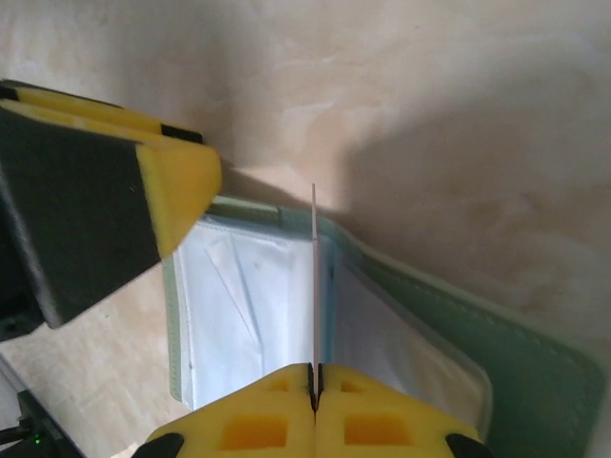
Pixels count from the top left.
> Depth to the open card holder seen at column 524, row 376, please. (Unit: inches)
4.0 inches
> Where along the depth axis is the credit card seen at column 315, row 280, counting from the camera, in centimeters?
13.2 centimeters
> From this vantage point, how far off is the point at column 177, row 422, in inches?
2.6 inches
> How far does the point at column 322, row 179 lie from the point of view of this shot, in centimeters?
13.0 centimeters
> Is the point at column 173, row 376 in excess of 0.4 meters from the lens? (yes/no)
no
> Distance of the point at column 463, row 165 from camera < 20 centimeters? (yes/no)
yes
